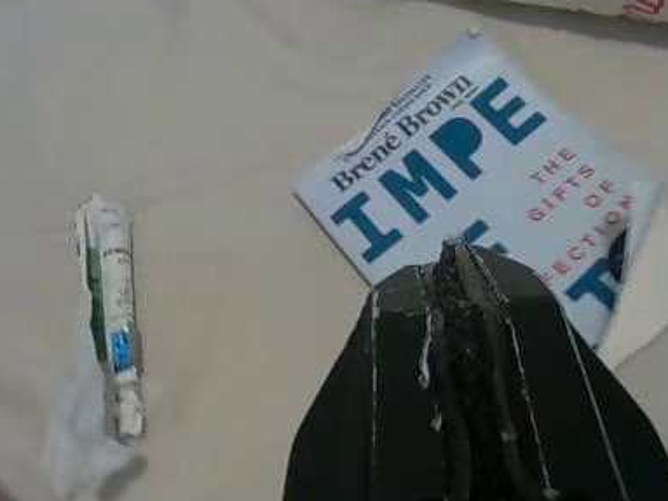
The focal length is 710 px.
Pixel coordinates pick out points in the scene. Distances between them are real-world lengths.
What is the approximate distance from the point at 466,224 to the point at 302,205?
10.2 centimetres

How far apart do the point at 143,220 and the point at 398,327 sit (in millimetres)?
384

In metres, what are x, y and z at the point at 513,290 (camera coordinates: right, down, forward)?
(0.021, 0.005, 0.082)

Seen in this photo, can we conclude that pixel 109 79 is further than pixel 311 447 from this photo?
Yes

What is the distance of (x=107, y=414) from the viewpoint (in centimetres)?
36.0

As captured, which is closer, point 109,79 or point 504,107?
point 504,107

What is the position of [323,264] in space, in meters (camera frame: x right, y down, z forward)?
(-0.006, 0.008, 0.403)

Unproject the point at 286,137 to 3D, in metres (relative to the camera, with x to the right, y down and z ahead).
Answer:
(-0.031, -0.073, 0.450)

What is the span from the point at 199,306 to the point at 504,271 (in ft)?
1.089

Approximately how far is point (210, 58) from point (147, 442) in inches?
10.48

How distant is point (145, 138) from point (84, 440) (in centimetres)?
20.3

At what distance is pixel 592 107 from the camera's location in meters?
0.415

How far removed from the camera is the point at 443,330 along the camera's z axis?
0.077 m

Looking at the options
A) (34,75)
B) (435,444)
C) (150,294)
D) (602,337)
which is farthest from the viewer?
(34,75)

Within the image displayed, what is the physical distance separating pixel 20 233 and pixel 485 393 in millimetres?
438

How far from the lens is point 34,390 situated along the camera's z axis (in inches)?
15.71

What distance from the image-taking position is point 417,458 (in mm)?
64

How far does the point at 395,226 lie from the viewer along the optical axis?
393 mm

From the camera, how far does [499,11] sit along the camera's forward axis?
0.465 metres

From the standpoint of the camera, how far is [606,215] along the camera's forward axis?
35.0 cm

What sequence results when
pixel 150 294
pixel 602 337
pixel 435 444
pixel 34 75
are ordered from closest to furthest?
pixel 435 444 < pixel 602 337 < pixel 150 294 < pixel 34 75

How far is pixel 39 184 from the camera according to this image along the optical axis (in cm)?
46.9

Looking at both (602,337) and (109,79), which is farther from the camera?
(109,79)
